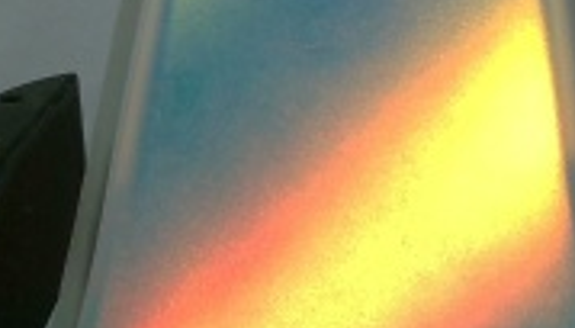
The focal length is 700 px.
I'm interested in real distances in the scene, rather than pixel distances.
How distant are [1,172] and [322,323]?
0.04m

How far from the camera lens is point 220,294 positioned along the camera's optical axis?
82 millimetres

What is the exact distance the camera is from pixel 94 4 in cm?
19.6

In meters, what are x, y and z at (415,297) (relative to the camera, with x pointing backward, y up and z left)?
(-0.081, -0.015, -0.015)

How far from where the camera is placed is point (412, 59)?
9.2 centimetres

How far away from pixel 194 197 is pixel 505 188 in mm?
38

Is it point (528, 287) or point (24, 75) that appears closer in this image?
point (528, 287)

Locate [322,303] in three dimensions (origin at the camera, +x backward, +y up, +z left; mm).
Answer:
(-81, -16, -4)

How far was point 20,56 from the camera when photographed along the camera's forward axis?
0.603 feet

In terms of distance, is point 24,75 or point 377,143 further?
point 24,75

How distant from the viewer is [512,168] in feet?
0.28

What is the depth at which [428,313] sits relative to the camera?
3.15 inches

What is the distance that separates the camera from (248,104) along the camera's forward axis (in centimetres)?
9.1

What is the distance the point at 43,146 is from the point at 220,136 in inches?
0.85

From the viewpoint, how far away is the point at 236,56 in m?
0.09

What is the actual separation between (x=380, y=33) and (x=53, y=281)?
2.09 inches

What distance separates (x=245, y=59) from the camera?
93mm

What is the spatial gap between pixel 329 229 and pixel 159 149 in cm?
2.4

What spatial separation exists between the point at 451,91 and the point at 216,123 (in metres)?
0.03

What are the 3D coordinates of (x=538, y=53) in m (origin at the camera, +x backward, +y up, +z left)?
(-0.093, 0.015, -0.034)
